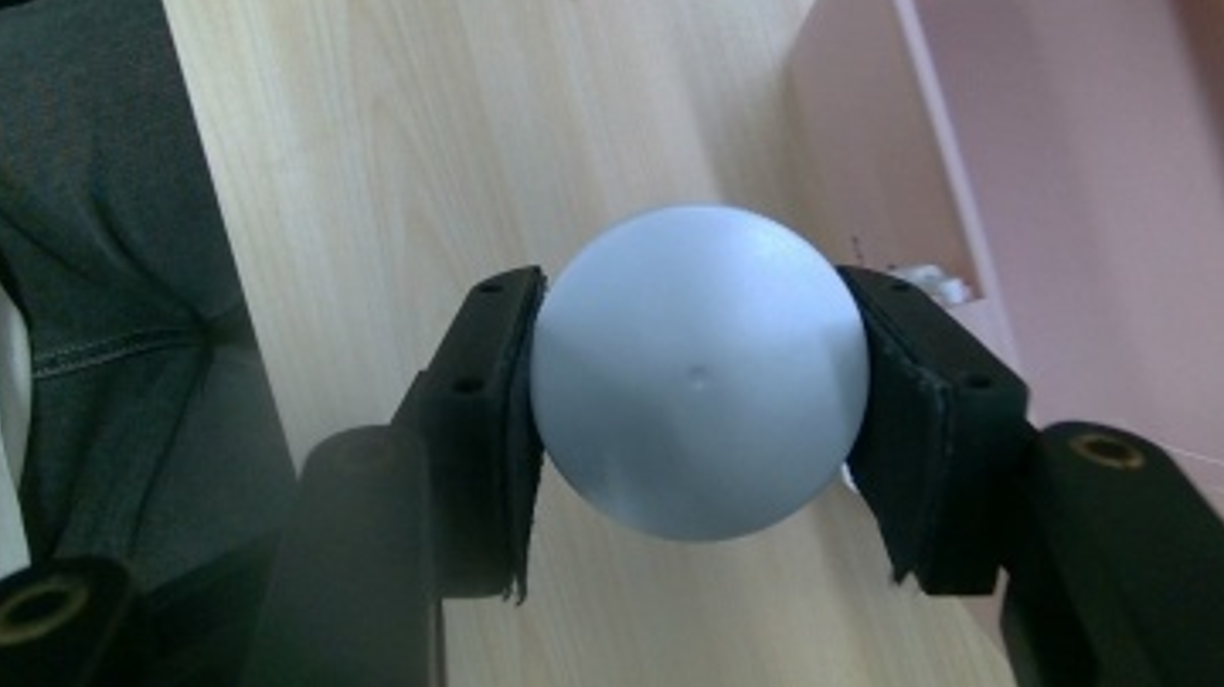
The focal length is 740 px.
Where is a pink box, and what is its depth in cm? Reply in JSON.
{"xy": [1069, 52], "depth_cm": 25.2}
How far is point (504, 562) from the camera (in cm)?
7.8
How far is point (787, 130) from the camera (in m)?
0.259
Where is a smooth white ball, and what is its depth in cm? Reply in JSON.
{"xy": [698, 341], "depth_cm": 8.5}
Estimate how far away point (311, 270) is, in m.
0.275
